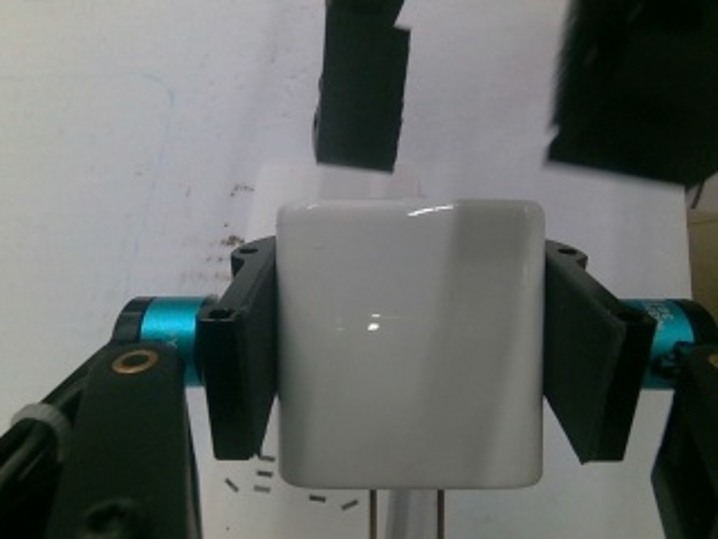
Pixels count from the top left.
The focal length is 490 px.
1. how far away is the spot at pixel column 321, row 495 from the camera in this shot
About 20.8 cm
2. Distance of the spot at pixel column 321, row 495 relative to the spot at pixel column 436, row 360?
About 16.1 cm
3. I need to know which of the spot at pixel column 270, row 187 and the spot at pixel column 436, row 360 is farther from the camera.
The spot at pixel column 270, row 187
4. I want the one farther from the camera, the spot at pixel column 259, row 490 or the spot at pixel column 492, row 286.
The spot at pixel column 259, row 490
